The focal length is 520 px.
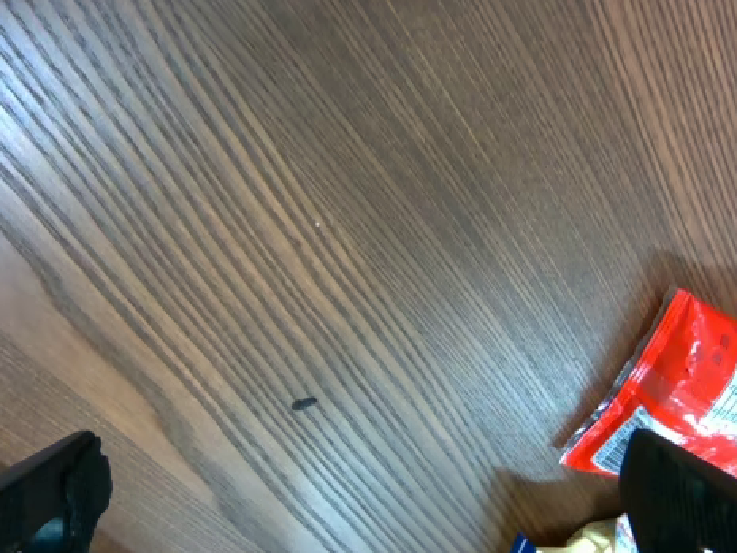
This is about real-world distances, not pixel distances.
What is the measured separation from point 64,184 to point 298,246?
0.093 metres

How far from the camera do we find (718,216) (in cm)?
21.9

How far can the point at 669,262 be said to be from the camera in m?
0.227

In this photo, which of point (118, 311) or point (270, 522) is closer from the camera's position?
point (118, 311)

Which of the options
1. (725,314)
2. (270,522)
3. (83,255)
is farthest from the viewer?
(270,522)

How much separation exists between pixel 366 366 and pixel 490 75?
0.136 m

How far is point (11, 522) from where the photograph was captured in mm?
71

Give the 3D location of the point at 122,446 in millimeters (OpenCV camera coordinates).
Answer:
(-123, 85, 256)

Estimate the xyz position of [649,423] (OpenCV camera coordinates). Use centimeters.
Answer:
(14.0, 7.4, 25.5)

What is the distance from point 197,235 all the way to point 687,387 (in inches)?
9.14

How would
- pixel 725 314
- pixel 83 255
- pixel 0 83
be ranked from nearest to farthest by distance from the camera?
pixel 0 83 → pixel 83 255 → pixel 725 314

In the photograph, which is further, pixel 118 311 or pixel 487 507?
pixel 487 507

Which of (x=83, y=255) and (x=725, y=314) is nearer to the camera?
(x=83, y=255)

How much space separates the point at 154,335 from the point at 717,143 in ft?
0.819

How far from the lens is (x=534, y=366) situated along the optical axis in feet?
0.814

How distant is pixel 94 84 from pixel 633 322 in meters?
0.247

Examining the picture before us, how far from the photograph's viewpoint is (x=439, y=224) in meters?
0.213

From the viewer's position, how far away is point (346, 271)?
22.1 centimetres

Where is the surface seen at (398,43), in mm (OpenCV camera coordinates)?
(11, -83, 182)

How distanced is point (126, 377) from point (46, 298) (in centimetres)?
4.9

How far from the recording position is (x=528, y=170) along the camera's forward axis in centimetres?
20.5

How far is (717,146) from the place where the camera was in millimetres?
205

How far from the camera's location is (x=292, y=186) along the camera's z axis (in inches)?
7.99
